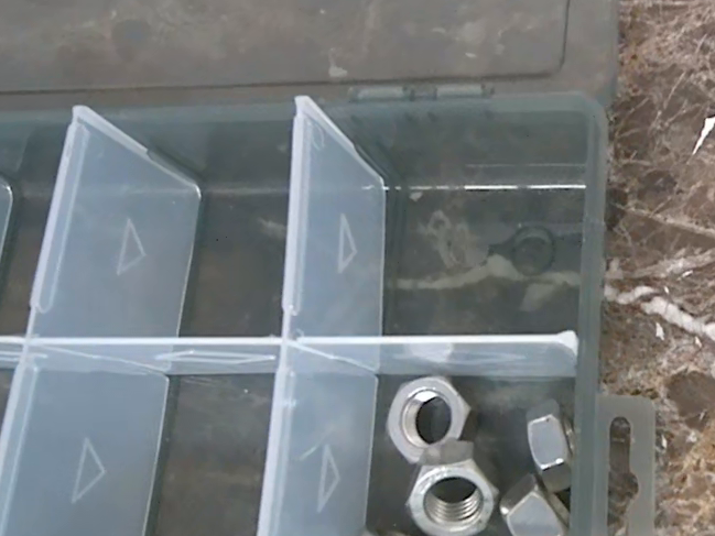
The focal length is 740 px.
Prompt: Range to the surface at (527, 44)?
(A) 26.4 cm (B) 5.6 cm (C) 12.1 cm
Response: A

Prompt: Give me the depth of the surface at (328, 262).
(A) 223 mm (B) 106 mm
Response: A

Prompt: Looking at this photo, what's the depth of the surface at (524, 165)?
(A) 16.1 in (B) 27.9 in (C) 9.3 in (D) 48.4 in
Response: C

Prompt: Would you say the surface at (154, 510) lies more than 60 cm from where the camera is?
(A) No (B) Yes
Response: A

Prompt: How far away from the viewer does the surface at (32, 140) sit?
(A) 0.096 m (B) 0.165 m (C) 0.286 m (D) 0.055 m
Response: C

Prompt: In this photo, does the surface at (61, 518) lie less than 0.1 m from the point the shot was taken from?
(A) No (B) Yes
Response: A

